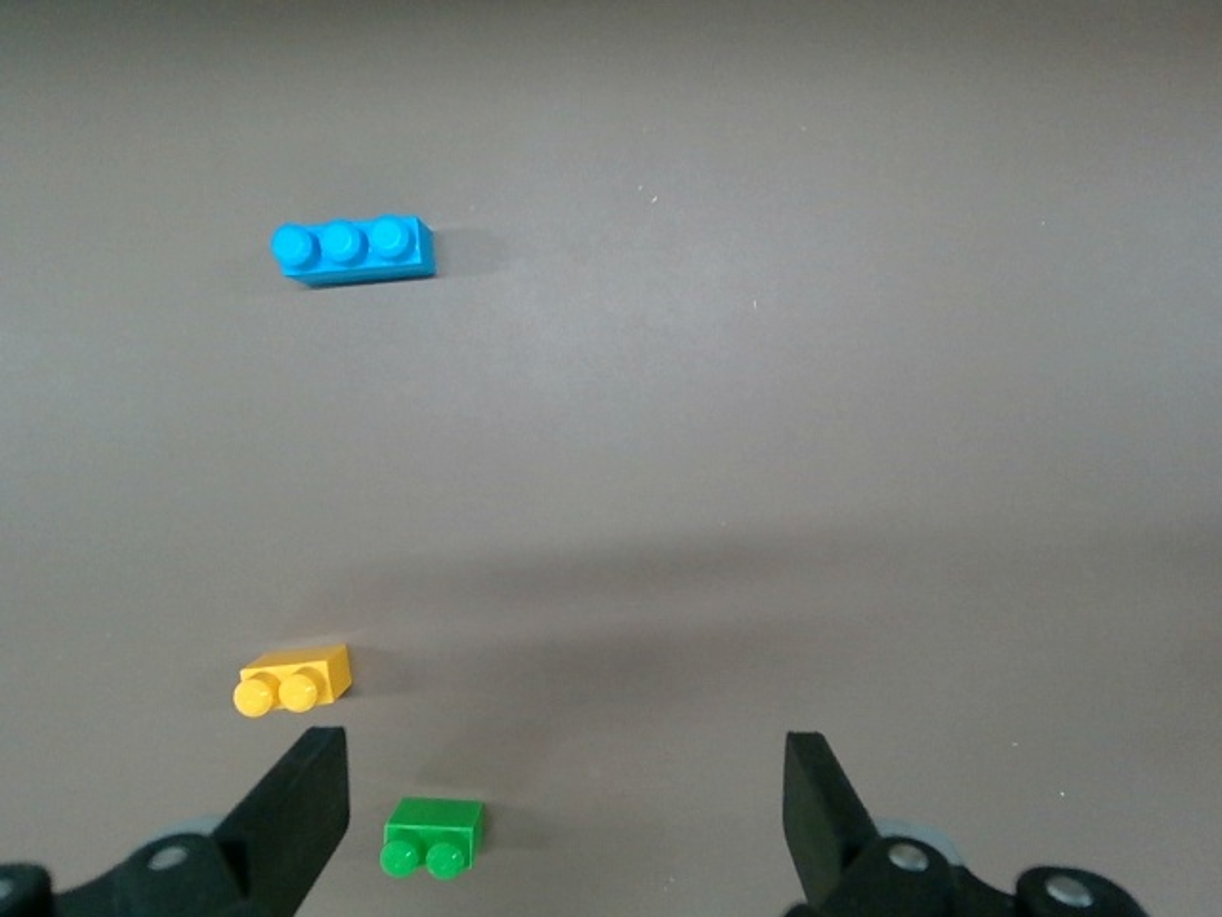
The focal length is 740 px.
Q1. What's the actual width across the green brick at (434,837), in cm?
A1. About 6.7cm.

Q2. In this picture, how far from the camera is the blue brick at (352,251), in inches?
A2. The camera is 18.7in from the blue brick at (352,251).

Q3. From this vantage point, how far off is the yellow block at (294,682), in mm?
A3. 497mm.

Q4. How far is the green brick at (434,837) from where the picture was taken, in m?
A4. Depth: 0.517m.

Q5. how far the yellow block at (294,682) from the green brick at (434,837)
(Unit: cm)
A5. Somewhere around 14.6cm.

